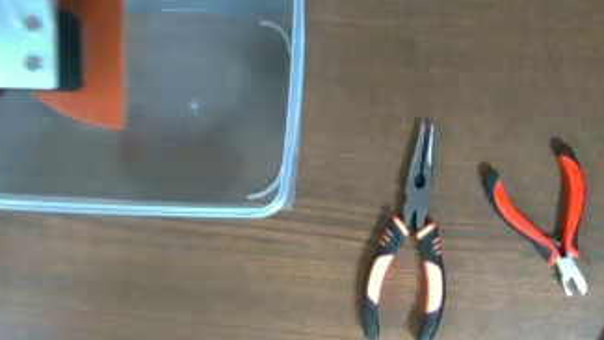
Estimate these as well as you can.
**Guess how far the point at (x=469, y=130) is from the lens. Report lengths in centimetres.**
Close to 46.7cm.

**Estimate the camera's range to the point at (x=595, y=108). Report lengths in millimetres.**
About 456mm.

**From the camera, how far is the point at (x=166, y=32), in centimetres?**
51.3cm, roughly.

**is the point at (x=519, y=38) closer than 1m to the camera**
yep

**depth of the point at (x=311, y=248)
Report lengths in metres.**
0.471m.

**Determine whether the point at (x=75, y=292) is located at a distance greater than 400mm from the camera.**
yep

